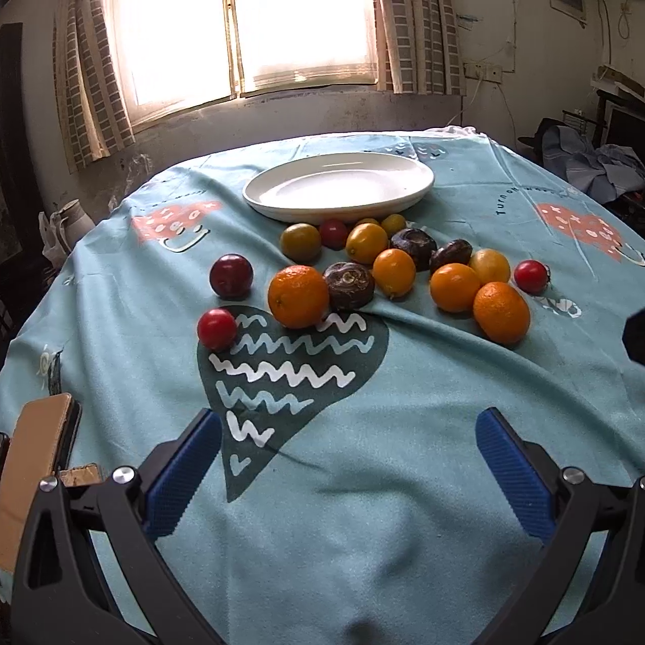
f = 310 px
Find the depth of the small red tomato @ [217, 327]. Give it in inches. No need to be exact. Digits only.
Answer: 8
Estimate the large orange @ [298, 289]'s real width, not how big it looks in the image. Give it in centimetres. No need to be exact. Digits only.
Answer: 4
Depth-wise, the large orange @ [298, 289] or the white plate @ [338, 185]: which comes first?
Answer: large orange
